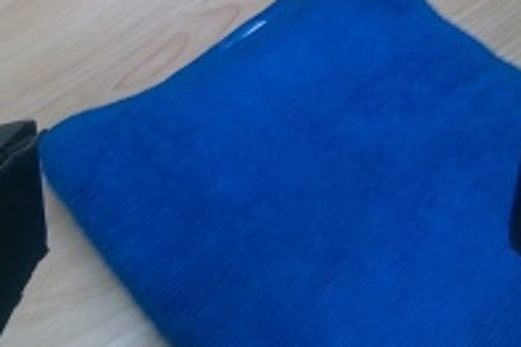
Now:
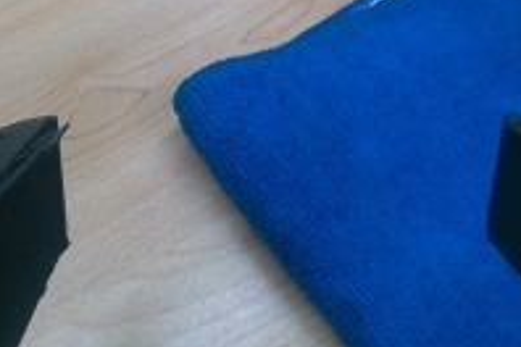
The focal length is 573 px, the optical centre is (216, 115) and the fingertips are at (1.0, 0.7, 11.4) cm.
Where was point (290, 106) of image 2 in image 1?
[142, 150]
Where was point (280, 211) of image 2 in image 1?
[128, 254]
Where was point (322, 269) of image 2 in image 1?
[162, 305]
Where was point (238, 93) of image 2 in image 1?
[90, 143]
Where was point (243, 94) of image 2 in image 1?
[95, 144]
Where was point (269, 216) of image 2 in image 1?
[119, 259]
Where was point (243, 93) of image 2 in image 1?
[95, 142]
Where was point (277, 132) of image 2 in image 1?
[127, 177]
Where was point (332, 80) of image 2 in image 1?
[193, 118]
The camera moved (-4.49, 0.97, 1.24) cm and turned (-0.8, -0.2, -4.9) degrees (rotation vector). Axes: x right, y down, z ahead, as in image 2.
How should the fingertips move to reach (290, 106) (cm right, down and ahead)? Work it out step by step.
In image 1: (142, 150)
Lens distortion: small
Without the rotation = (142, 150) rotated by (0.8, 0.2, 4.9) degrees = (142, 136)
Disparity in x = 142 - 290 = -148 px
Pixels from centre = 142 - 216 = -74 px
Depth = (focal length * move right - pixels from centre * move ahead) / disparity = (573 * (-4.49) - (-74) * 1.24) / (-148) = (-2572.77 - (-91.76)) / (-148) = -2481.01 / (-148) = 16.8 cm
Right of the camera = (x - centre x) * depth / focal length = (290 - 216) * 16.8 / 573 = 2.2 cm
Down from the camera = (y - centre y) * depth / focal length = (106 - 115) * 16.8 / 573 = -0.3 cm
Offset = (right, down, depth) - fingertips = (2.2, -0.3, 16.8) - (1.0, 0.7, 11.4) = (1.2, -1.0, 5.4) cm
Between the fingers? no
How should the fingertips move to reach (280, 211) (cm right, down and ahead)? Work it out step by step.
In image 1: (128, 254)
Lens distortion: small
Without the rotation = (128, 254) rotated by (0.8, 0.2, 4.9) degrees = (119, 238)
Disparity in x = 119 - 280 = -161 px
Pixels from centre = 119 - 216 = -97 px
Depth = (focal length * move right - pixels from centre * move ahead) / disparity = (573 * (-4.49) - (-97) * 1.24) / (-161) = (-2572.77 - (-120.28)) / (-161) = -2452.49 / (-161) = 15.2 cm
Right of the camera = (x - centre x) * depth / focal length = (280 - 216) * 15.2 / 573 = 1.7 cm
Down from the camera = (y - centre y) * depth / focal length = (211 - 115) * 15.2 / 573 = 2.5 cm
Offset = (right, down, depth) - fingertips = (1.7, 2.5, 15.2) - (1.0, 0.7, 11.4) = (0.7, 1.8, 3.8) cm
Between the fingers? no
